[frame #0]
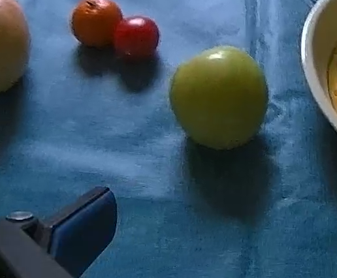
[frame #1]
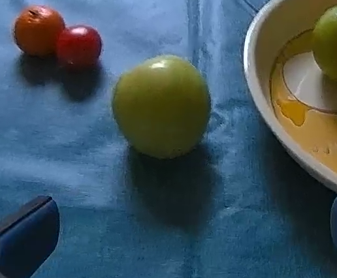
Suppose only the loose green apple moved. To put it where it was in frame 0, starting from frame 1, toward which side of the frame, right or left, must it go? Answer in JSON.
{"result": "right"}
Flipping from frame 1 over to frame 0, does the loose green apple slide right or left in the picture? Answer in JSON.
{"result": "right"}
